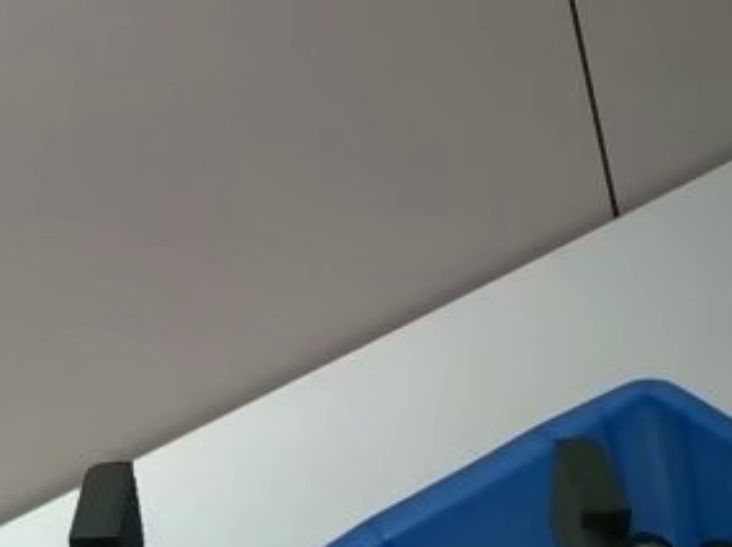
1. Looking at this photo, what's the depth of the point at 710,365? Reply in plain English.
52.5 centimeters from the camera.
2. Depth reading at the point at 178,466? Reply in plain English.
The point at 178,466 sits about 55.9 centimeters away.
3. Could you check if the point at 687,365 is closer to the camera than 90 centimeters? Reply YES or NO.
YES
